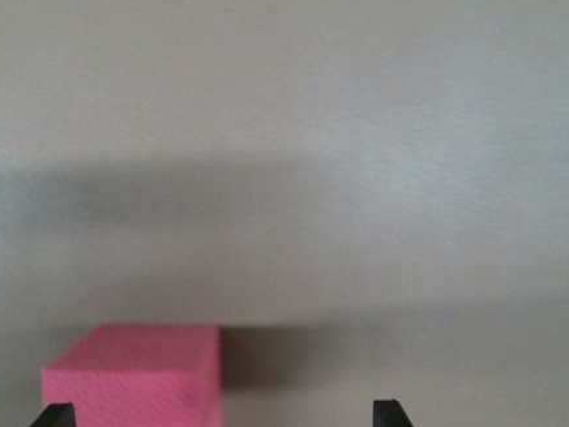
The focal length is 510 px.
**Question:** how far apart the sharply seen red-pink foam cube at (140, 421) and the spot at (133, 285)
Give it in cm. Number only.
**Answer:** 7.7

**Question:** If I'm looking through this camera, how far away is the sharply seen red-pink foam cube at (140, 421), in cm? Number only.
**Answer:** 18.2

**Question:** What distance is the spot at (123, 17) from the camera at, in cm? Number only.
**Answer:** 23.6

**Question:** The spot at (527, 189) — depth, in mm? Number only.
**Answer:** 241

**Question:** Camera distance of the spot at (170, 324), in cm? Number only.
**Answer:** 24.5

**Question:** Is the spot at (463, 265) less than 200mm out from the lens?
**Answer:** no

